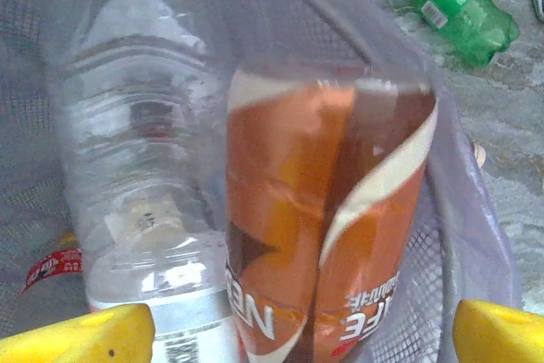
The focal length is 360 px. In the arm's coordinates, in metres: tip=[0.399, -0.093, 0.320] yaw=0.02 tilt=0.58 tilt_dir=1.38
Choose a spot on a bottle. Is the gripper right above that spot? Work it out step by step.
Bottle: pixel (451, 0)
Where the gripper would land: (301, 322)
Gap right in the picture ≈ 0.194 m
Gap up in the picture ≈ 0.266 m
Picture right, in the arm's axes = (cos(yaw), sin(yaw)) = (cos(0.02), sin(0.02)) = (1.000, 0.020)
Picture up, in the arm's axes = (-sin(yaw), cos(yaw)) = (-0.020, 1.000)
Move = gap right · picture right + gap up · picture up = 0.194 · (1.000, 0.020) + 0.266 · (-0.020, 1.000) = (0.189, 0.270) m
New position = tip + move = (0.399, -0.093) + (0.189, 0.270) = (0.588, 0.177) m
Distance to move = √(0.189² + 0.270²) = 0.330 m
Lined up (within 0.02 m)? 0.330 ≥ 0.02, so no
